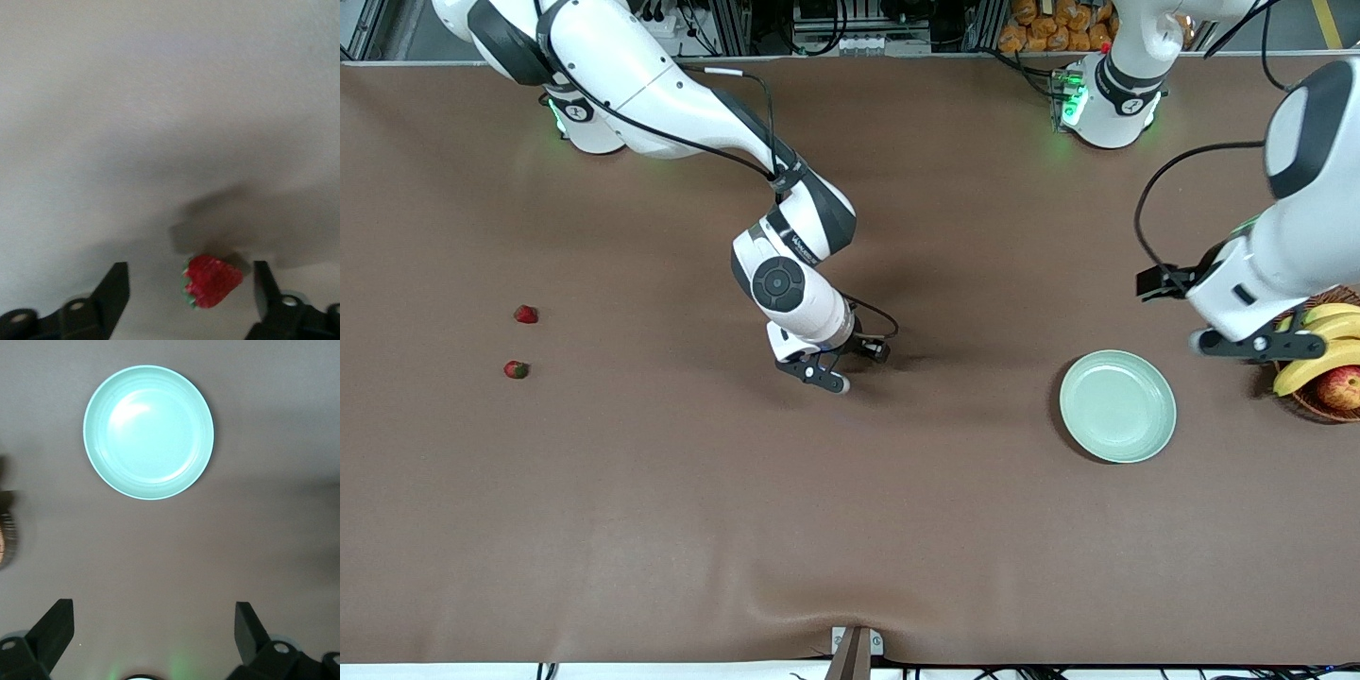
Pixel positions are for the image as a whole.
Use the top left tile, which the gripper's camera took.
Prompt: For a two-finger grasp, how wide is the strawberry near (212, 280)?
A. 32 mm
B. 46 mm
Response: A

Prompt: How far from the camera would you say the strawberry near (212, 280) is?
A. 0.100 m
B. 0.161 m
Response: B

